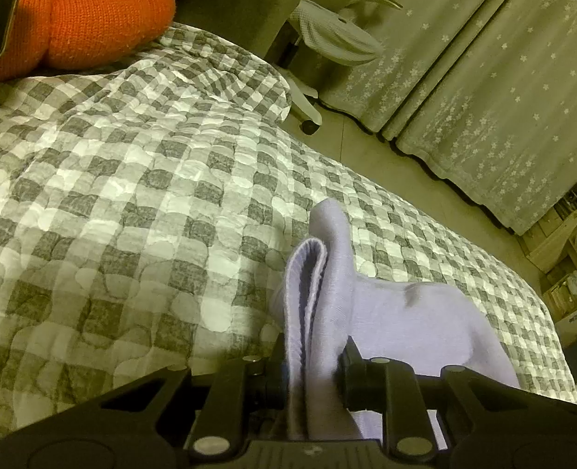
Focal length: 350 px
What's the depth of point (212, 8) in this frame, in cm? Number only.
40.6

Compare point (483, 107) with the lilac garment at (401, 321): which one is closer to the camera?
lilac garment at (401, 321)

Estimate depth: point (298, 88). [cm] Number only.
136.5

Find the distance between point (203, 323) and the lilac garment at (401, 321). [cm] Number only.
11.3

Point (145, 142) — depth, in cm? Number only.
20.7

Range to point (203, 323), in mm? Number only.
149

